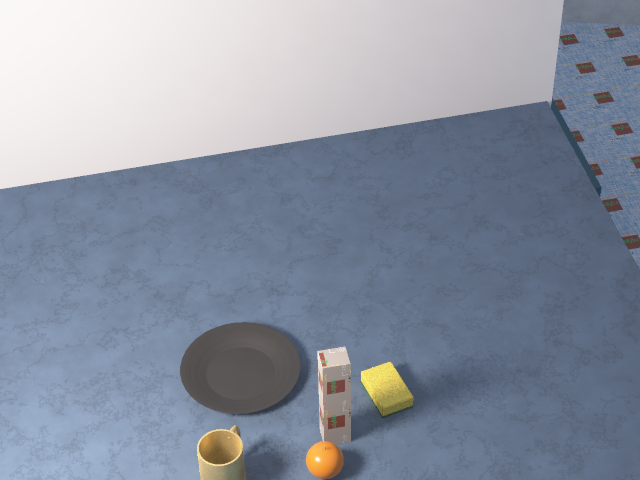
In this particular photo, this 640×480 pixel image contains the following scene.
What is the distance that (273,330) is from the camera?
269.8cm

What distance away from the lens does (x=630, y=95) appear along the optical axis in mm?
4642

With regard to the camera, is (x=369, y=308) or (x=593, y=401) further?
(x=369, y=308)

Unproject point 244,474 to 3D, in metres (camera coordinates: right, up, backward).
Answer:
(-0.128, -0.399, -2.440)

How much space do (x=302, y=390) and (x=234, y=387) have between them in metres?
0.124

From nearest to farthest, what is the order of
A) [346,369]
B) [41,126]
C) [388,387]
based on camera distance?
1. [346,369]
2. [388,387]
3. [41,126]

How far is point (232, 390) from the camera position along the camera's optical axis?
103.04 inches

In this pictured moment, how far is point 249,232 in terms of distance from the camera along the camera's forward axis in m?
2.921

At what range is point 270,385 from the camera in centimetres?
262.4

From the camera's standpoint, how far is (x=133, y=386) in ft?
8.640

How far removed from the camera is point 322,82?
119.22 inches

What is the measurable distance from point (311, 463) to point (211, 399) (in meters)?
0.251

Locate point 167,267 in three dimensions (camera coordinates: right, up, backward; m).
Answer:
(-0.303, -0.055, -2.853)

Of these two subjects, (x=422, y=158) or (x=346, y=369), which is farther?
(x=422, y=158)

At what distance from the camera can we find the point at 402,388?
2580 mm

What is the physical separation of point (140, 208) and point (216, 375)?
49.4 centimetres

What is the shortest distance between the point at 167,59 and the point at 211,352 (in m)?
0.624
